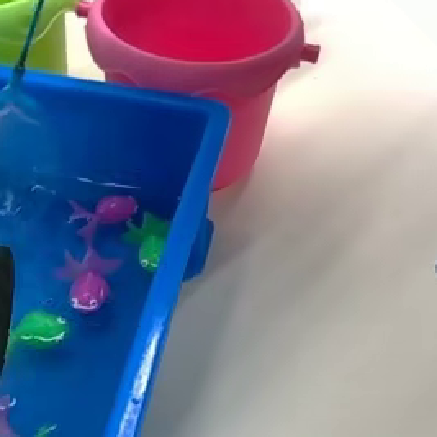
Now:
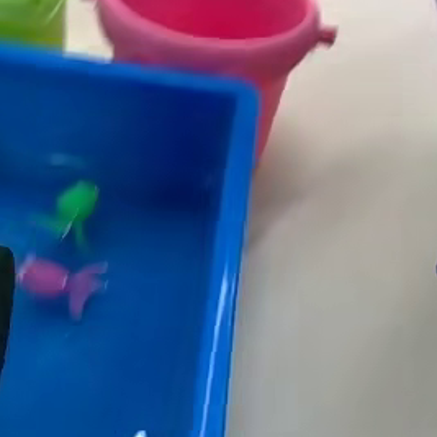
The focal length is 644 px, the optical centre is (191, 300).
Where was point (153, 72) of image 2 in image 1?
[129, 91]
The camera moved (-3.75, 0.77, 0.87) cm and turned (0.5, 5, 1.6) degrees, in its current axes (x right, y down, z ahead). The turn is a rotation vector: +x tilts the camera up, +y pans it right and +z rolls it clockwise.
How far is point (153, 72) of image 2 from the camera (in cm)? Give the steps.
Match in image 1: (129, 91)
Lens distortion: small
With the camera's turn undone = (129, 91) rotated by (-0.5, -5, -1.6) degrees = (66, 97)
Parallax in x = 66 − 153 = -87 px
Pixels from centre = 66 − 191 = -125 px
Depth = (focal length × move right − pixels from centre × move ahead) ÷ parallax = (644 × (-3.75) − (-125) × 0.87) ÷ (-87) = (-2415 − (-108.75)) ÷ (-87) = -2306.25 ÷ (-87) = 26.5 cm
